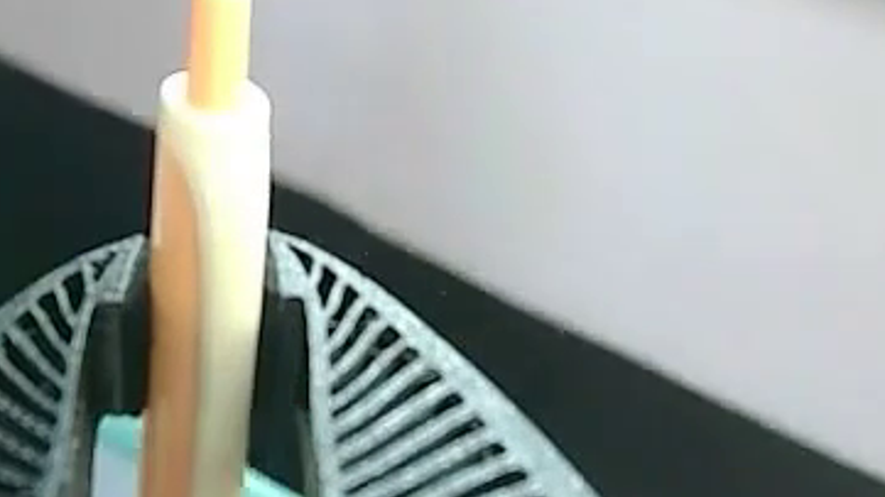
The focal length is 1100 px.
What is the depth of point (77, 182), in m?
0.608
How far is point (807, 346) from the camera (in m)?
0.464
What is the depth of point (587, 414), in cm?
49.2
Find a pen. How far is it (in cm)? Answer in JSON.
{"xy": [207, 197], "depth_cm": 11.7}
